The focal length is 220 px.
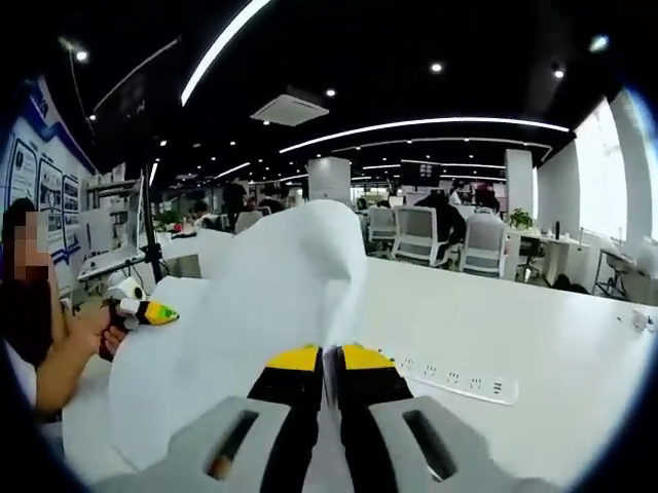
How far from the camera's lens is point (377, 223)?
350.4 centimetres

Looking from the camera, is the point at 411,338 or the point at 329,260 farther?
the point at 411,338

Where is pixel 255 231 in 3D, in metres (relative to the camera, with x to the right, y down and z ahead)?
(-0.071, -0.017, 0.199)

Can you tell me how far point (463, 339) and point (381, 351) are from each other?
0.178 meters

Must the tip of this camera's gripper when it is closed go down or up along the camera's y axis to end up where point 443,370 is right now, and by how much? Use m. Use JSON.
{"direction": "down", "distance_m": 0.146}

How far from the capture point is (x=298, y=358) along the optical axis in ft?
0.314

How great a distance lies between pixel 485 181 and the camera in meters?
4.820

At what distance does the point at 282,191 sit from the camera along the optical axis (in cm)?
515.5

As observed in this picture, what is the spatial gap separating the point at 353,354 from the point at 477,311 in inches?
20.52

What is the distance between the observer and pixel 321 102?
2781mm

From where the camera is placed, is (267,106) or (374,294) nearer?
(374,294)

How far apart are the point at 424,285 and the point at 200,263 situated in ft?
6.166

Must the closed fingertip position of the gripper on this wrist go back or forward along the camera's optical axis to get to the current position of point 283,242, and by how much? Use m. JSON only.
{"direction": "forward", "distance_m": 0.052}

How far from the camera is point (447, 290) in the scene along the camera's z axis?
1.979ft

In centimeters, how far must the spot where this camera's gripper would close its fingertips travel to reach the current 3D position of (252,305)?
7.9

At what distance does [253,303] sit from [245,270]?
0.033 meters

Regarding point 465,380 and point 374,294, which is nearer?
point 465,380

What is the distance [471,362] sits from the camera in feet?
0.932

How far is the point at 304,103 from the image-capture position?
2604 mm

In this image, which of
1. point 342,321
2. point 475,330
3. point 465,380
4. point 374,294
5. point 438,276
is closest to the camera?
point 342,321

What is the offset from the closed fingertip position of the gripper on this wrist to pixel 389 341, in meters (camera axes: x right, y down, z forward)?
(0.105, 0.125, 0.259)

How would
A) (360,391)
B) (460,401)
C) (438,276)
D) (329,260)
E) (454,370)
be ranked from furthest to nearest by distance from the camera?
1. (438,276)
2. (454,370)
3. (460,401)
4. (329,260)
5. (360,391)

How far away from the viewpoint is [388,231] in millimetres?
3471

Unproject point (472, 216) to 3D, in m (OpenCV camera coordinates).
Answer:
(1.372, -0.321, 1.736)

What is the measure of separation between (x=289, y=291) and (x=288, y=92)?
3115mm

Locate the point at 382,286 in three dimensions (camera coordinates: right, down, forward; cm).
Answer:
(17.1, 11.7, 67.3)

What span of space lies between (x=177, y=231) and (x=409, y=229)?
2.708m
